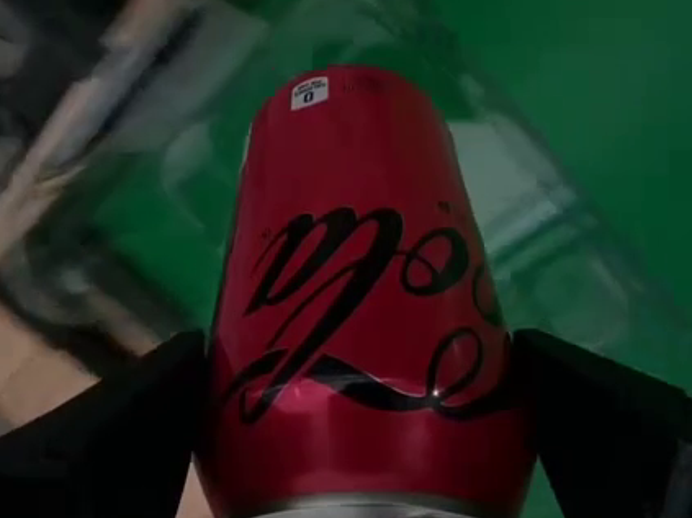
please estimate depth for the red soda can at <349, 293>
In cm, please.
8.6 centimeters

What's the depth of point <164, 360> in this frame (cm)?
8.7 centimeters

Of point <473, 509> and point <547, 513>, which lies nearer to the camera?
Point <473, 509>

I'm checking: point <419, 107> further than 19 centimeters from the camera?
No

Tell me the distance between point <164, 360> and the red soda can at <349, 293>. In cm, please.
3.3 centimeters

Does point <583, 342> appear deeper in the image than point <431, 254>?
Yes

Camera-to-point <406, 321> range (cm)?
8.4 centimeters

